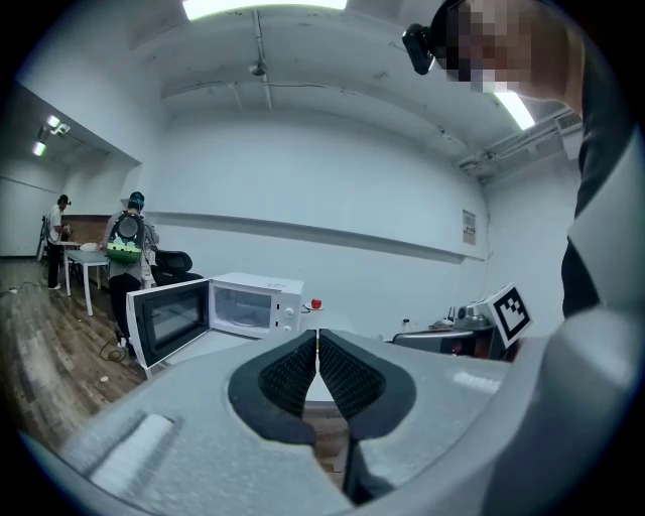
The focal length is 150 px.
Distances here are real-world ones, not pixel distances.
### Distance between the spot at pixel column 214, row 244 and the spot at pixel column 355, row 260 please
5.8 ft.

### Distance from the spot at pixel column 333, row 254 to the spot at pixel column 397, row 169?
4.8 ft.

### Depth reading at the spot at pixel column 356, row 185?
5.6 ft.

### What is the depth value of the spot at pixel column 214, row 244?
5.4 ft.

